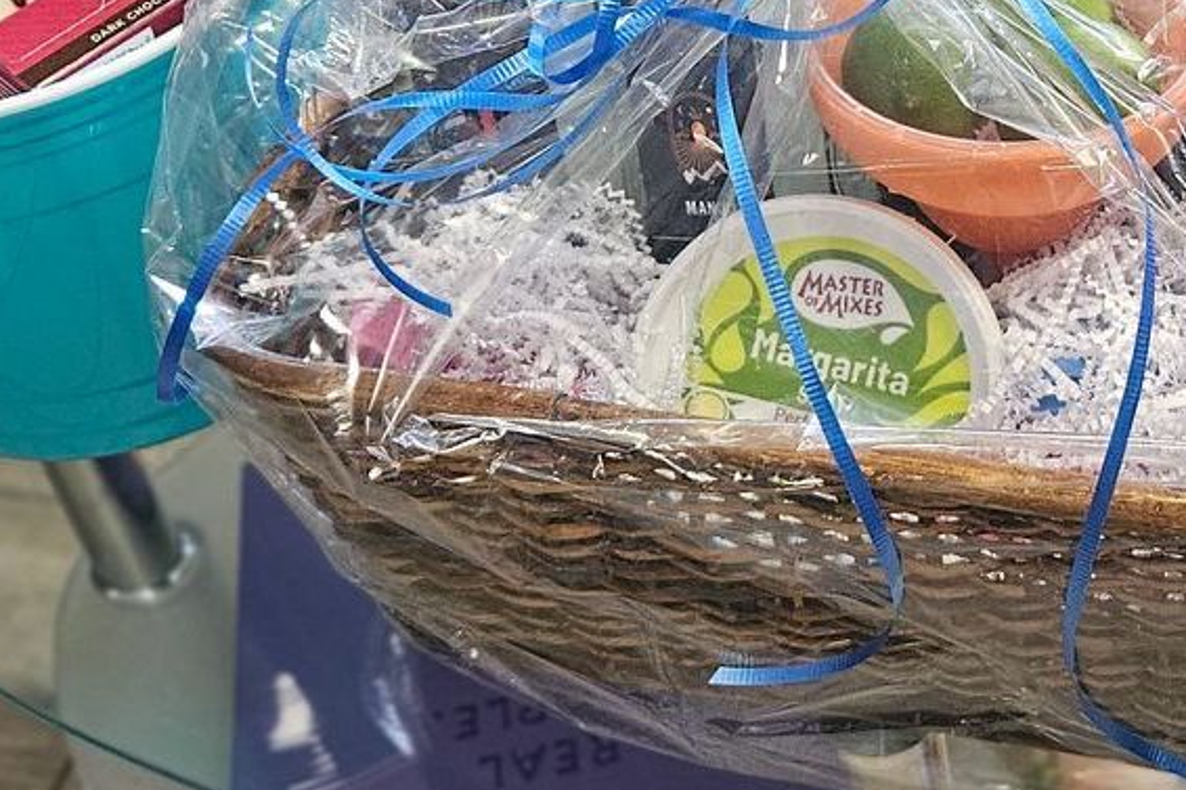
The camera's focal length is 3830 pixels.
### distance from camera to the terracotta pot?
Options: 829mm | 1195mm
1195mm

### Quick one: depth of the blue curling ribbon bow?
Options: 153mm | 304mm | 603mm | 1195mm
1195mm

### From the camera, how far is the point at (889, 384)?
Options: 2062mm | 1201mm
1201mm

### what depth is the point at (210, 246) at
Options: 1219mm | 613mm | 309mm | 2422mm
1219mm

### Distance of the point at (906, 453) from the lens?
Options: 1137mm | 504mm | 757mm
1137mm

### Camera distance of the point at (671, 63)?
Options: 639mm | 175mm | 335mm | 1220mm
1220mm

